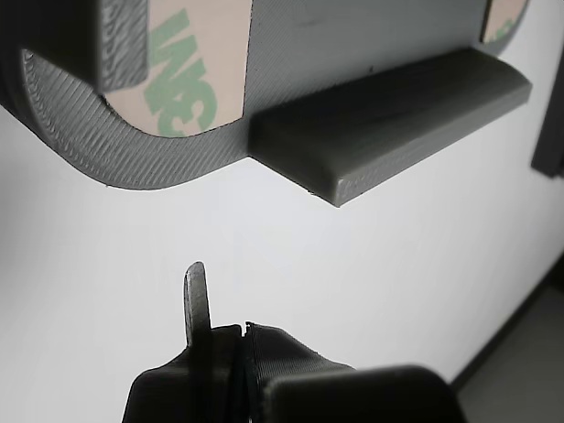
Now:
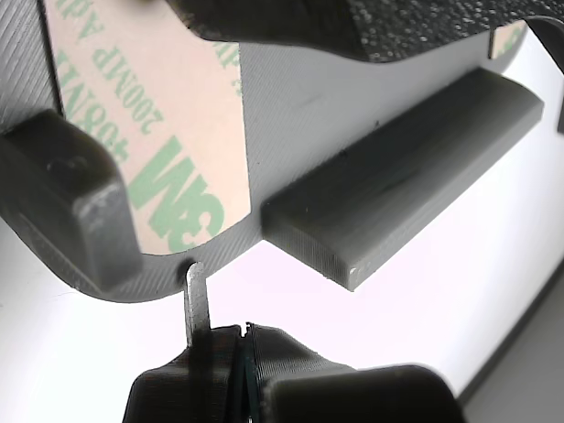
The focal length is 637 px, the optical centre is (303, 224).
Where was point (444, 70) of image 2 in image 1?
[438, 38]
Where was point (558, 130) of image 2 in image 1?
[532, 165]
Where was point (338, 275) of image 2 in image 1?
[324, 189]
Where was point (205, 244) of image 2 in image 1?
[193, 138]
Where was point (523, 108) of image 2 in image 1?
[511, 84]
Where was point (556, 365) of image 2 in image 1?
[505, 408]
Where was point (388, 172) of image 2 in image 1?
[380, 108]
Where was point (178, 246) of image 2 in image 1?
[167, 130]
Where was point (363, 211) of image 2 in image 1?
[354, 133]
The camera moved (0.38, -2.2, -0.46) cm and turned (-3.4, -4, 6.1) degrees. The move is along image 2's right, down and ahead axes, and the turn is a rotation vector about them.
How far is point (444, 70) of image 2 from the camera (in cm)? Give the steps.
In image 1: (438, 38)
Lens distortion: too large to triangulate
Depth by eye ~ 15.0 cm
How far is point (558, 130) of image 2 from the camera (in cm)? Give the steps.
In image 1: (532, 165)
Lens distortion: too large to triangulate
Depth by eye ~ 46.4 cm
